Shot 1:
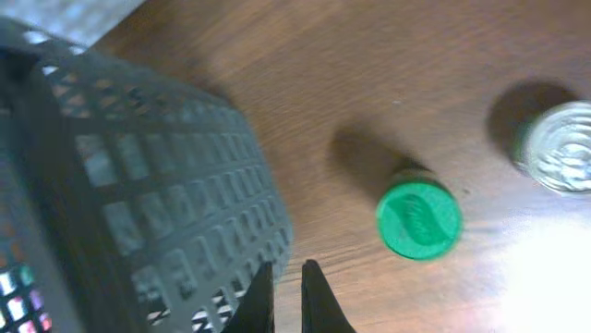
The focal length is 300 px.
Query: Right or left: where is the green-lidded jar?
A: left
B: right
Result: B
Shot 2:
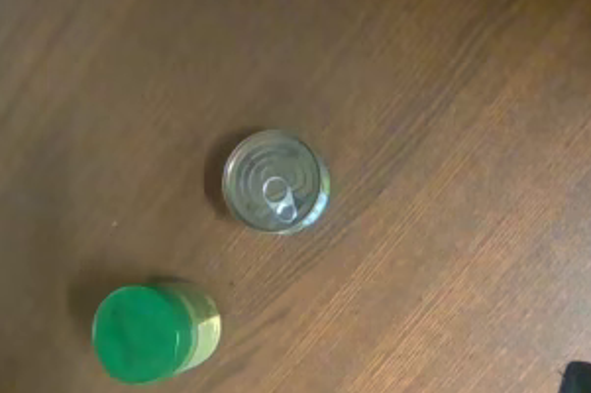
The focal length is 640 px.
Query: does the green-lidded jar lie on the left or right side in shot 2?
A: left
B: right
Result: A
